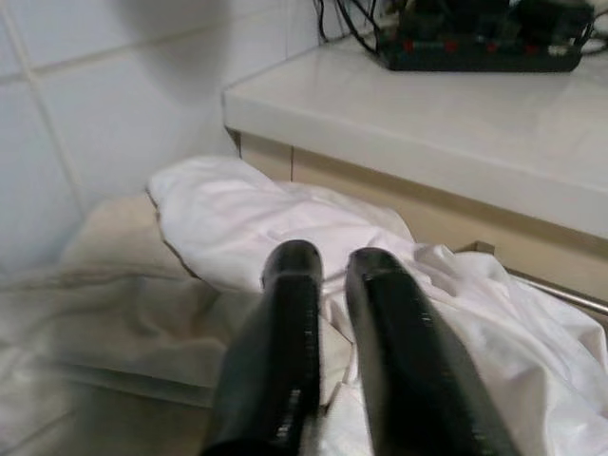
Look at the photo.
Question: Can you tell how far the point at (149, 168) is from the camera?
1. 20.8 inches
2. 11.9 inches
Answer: 2

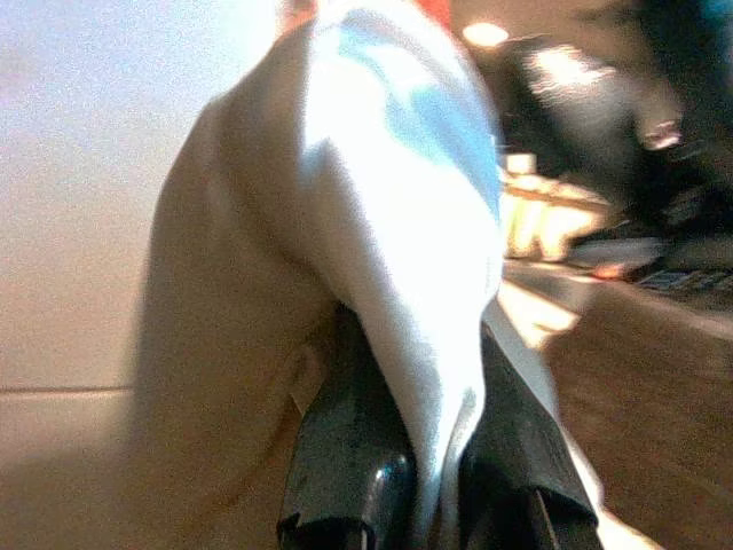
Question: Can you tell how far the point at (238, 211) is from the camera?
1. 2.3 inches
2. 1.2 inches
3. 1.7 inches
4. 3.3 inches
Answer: 4

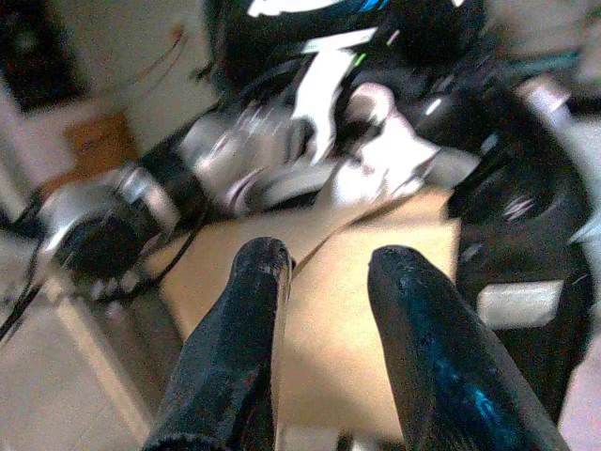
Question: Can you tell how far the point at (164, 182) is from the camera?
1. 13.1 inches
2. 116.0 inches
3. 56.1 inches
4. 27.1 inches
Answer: 1

